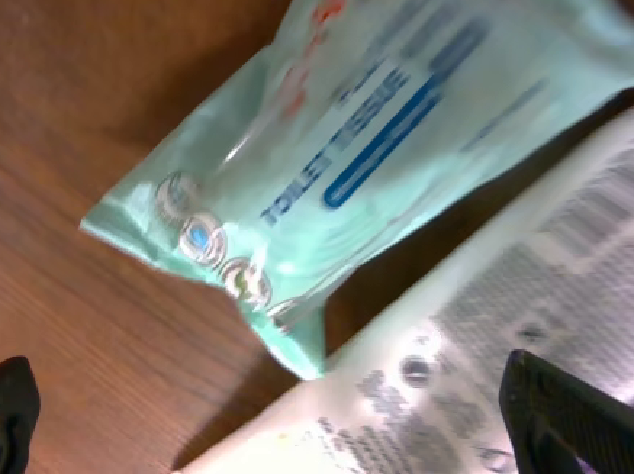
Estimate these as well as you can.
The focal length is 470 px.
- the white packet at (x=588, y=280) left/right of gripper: right
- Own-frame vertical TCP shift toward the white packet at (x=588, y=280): up
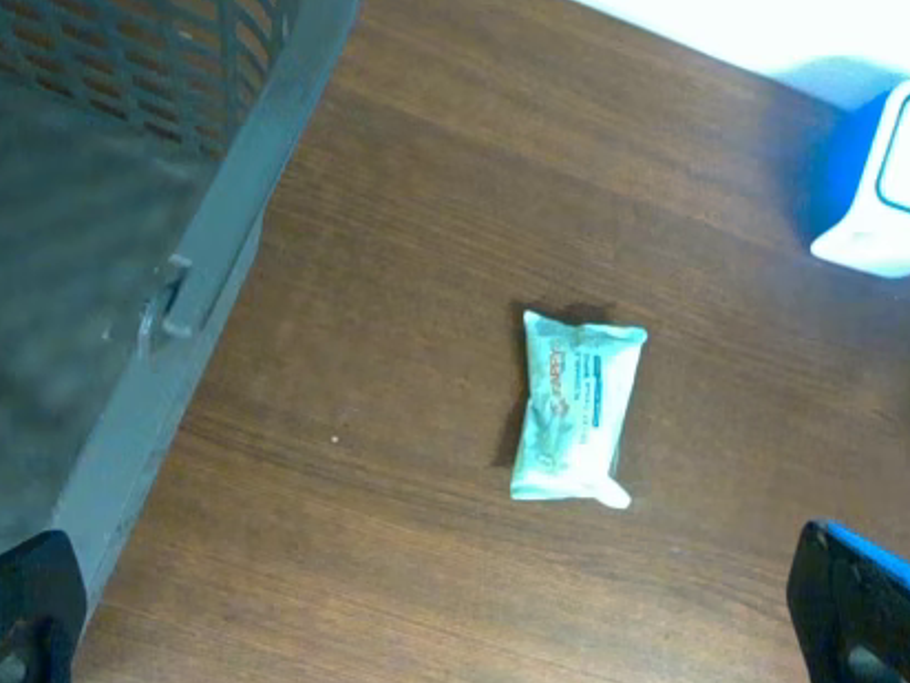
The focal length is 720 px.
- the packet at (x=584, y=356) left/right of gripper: right
